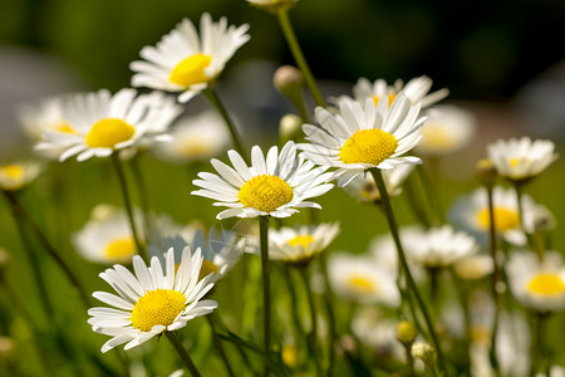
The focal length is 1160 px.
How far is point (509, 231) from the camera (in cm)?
38.0
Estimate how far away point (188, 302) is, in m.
0.289
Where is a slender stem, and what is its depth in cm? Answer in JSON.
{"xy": [128, 206], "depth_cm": 34.3}
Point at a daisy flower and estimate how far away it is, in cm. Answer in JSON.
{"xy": [111, 123], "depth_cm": 34.7}
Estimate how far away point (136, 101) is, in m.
0.366
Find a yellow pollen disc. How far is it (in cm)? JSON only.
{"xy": [368, 147], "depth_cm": 30.0}
